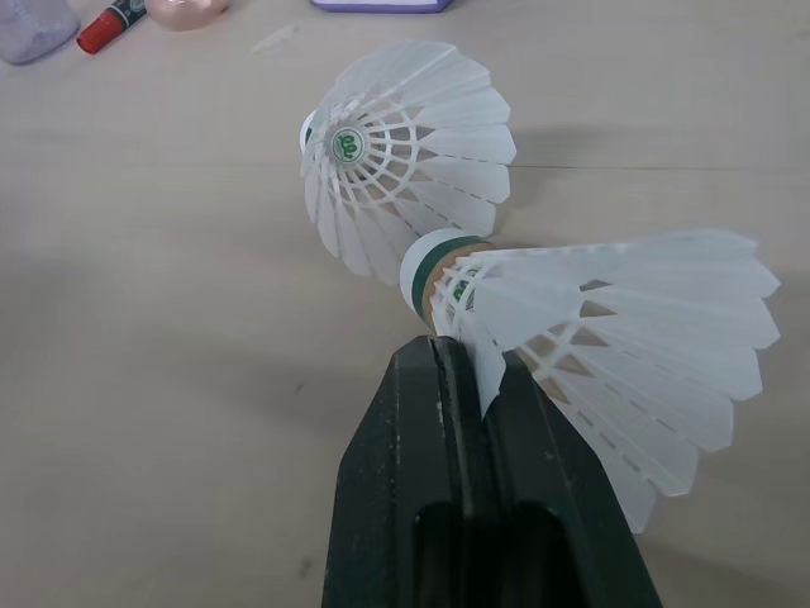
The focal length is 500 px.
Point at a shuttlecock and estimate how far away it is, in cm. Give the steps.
Pixel: (406, 145)
Edges: (307, 207), (506, 104)
Span in pixels = √((506 - 307)² + (207 - 104)²) = 224 px
Real span ≈ 7.0 cm
Distance from the camera = focal length · real span / span in pixels = 500 · 7.0 / 224 = 15.6 cm
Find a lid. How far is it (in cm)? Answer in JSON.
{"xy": [108, 25], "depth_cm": 35.6}
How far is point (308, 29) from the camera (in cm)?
28.2
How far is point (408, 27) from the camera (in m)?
0.247
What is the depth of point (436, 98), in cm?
15.6
